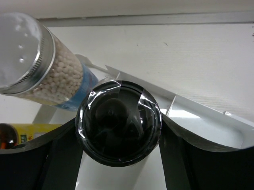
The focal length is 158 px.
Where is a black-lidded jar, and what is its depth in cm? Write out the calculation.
Location: (118, 122)
Edges: (87, 154), (149, 93)
Apparent size = √((149 - 87)² + (154 - 93)²) = 87 px
Physical size ≈ 6.2 cm
Distance from the camera = focal length · physical size / apparent size = 158 · 6.2 / 87 = 11.3 cm
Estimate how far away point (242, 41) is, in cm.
23.7
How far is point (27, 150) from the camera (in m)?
0.064
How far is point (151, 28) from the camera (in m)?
0.265
